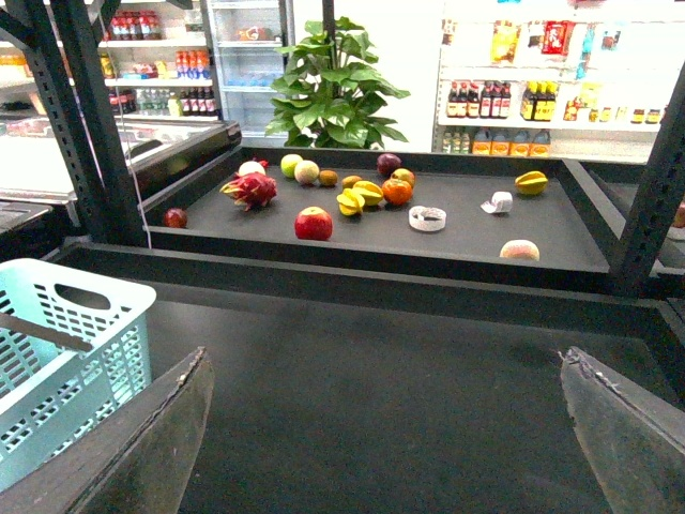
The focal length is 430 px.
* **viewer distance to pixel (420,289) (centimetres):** 79
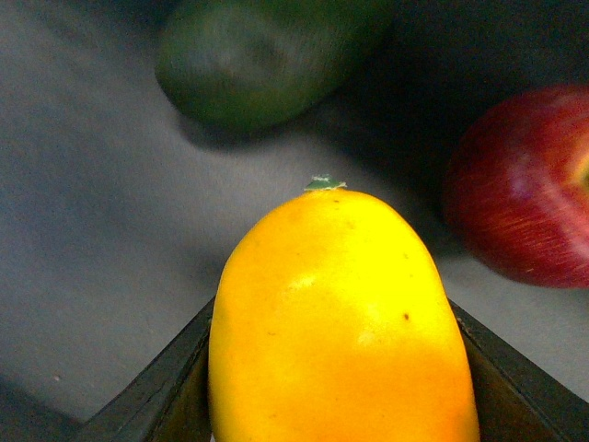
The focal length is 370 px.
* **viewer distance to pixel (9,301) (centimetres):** 17
